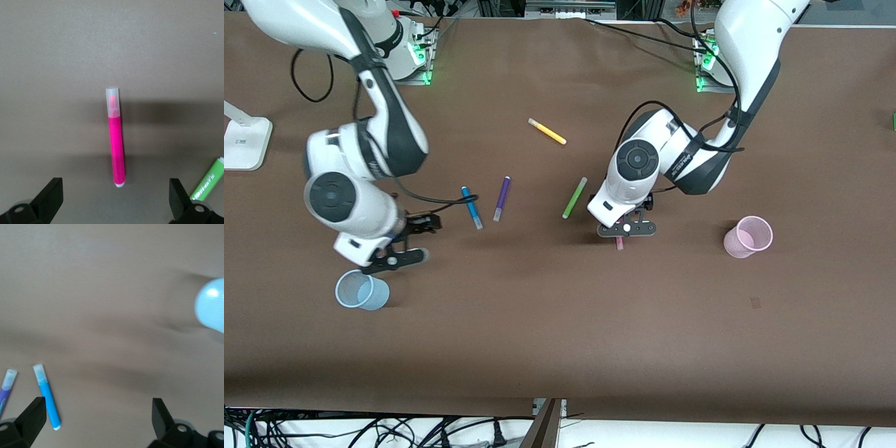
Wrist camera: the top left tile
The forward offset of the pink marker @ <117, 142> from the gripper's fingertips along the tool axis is 6.7 cm.
